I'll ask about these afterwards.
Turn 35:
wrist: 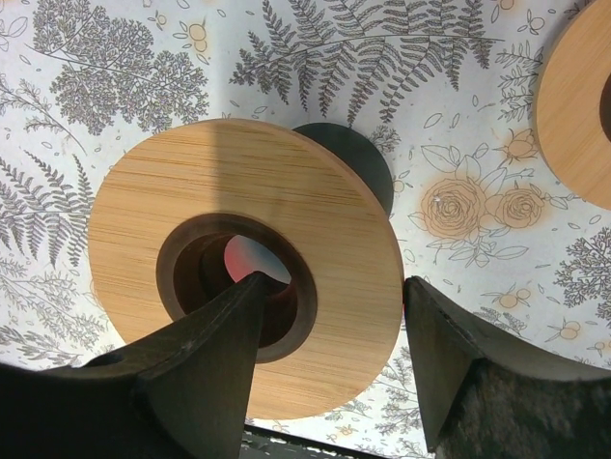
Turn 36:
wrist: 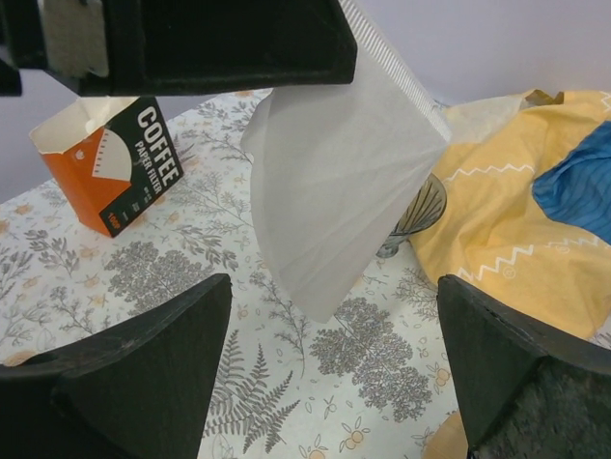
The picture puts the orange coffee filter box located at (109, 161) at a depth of 47.3cm.
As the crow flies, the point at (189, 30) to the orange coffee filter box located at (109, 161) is 43.1cm.
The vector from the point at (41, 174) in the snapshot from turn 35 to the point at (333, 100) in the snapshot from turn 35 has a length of 24.0cm.
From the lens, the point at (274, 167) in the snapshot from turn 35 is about 13.1cm away.
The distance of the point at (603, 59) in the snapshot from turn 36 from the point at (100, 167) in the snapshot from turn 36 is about 60.0cm.
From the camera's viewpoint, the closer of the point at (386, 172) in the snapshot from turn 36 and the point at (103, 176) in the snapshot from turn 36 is the point at (386, 172) in the snapshot from turn 36.
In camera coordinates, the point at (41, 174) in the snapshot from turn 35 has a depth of 34.0cm.
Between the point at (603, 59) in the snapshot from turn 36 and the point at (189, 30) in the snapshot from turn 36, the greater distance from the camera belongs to the point at (603, 59) in the snapshot from turn 36.
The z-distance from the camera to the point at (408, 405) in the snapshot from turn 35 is 33.1cm.
